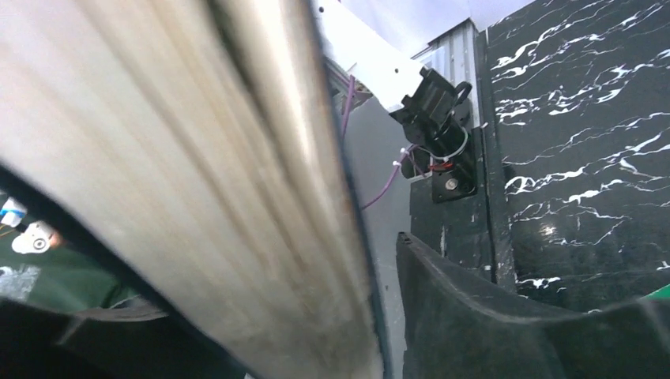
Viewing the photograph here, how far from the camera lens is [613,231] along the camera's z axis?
1.155ft

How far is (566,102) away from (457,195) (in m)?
0.190

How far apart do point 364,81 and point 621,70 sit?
32.7cm

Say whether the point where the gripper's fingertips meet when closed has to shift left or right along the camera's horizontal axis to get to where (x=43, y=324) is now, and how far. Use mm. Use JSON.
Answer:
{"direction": "left", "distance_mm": 20}

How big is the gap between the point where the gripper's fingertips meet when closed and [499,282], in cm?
34.2

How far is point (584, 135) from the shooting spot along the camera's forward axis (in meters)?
0.424

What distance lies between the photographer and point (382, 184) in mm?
641

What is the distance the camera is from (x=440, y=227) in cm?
50.5

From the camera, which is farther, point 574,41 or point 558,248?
point 574,41

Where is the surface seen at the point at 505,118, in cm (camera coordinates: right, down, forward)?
(25.9, -11.3, 52.0)

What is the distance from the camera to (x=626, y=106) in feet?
1.332

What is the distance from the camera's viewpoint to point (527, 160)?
46.0cm

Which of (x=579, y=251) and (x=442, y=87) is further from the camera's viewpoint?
(x=442, y=87)

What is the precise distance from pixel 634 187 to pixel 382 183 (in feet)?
1.194

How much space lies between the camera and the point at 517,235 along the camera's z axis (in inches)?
16.58

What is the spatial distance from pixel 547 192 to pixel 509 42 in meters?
0.321

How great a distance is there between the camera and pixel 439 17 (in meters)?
0.710

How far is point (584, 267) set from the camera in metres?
0.355

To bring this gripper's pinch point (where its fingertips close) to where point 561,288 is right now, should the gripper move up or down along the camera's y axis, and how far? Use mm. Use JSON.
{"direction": "down", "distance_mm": 84}

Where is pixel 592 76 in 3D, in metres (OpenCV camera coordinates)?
(0.345, -0.156, 0.455)

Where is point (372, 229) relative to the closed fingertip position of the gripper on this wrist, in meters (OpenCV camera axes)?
(0.072, 0.046, 0.452)

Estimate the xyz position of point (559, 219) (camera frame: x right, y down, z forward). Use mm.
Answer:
(261, 31, 395)

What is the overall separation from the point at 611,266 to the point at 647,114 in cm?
18.6

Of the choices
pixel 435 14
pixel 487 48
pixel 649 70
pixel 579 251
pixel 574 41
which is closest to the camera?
pixel 579 251

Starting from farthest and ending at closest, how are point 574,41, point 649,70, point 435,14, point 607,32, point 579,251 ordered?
1. point 435,14
2. point 574,41
3. point 607,32
4. point 649,70
5. point 579,251

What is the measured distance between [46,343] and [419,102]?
18.28 inches

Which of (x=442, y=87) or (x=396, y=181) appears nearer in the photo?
(x=442, y=87)
